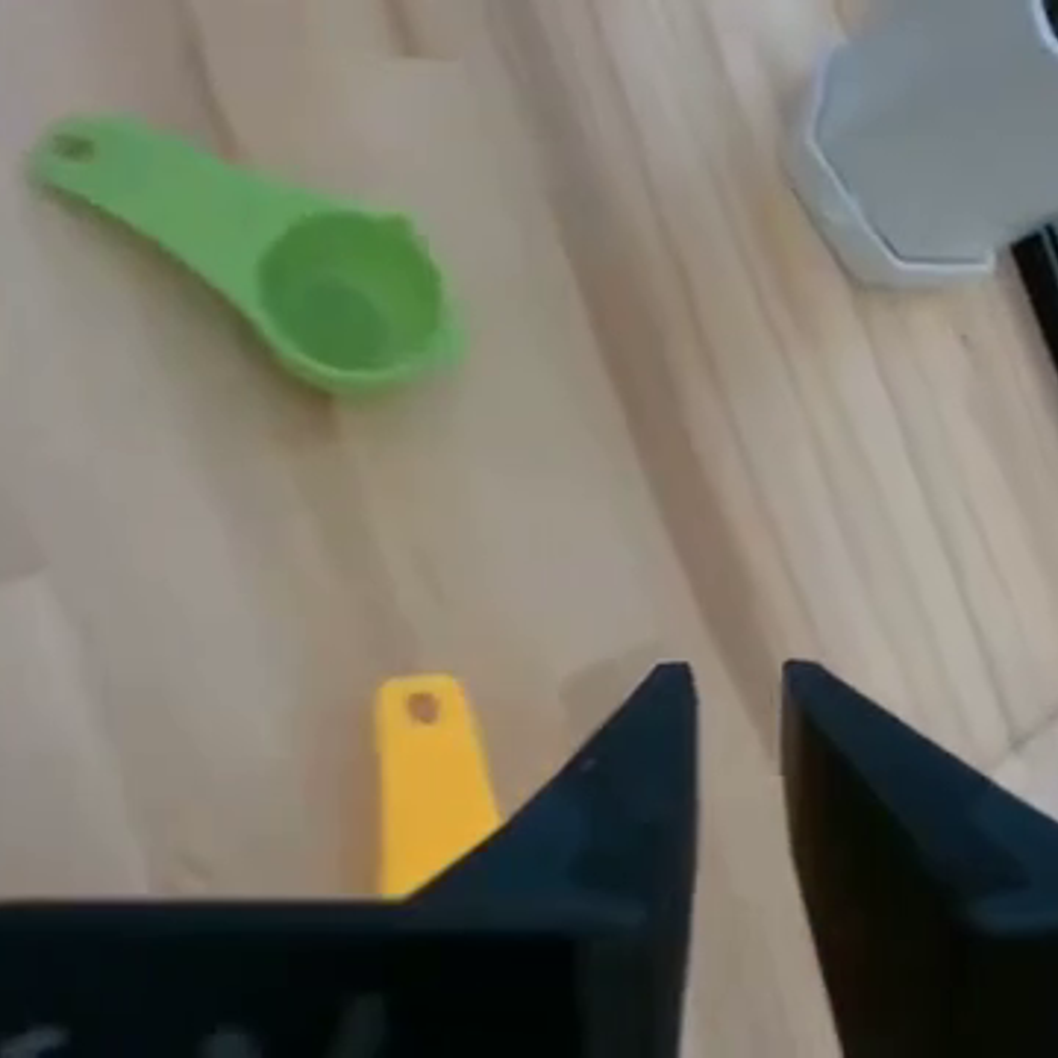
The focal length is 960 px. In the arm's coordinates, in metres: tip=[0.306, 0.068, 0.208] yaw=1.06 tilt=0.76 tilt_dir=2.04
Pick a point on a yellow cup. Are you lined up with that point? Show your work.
Yellow cup: pixel (424, 777)
Spot straight below the gripper: (369, 747)
Gap right in the image ≈ 0.016 m
Gap up in the image ≈ -0.010 m
Image right, in the arm's axes = (cos(yaw), sin(yaw)) = (cos(1.06), sin(1.06)) = (0.489, 0.872)
Image up, in the arm's axes = (-sin(yaw), cos(yaw)) = (-0.872, 0.489)
Move = gap right × image right + gap up × image up = 0.016 × (0.489, 0.872) + (-0.010) × (-0.872, 0.489) = (0.017, 0.009) m
Target = tip + move = (0.306, 0.068) + (0.017, 0.009) = (0.323, 0.077) m
Length of the move = √(0.017² + 0.009²) = 0.019 m
Lined up (within 0.02 m)? 0.019 < 0.02, so yes
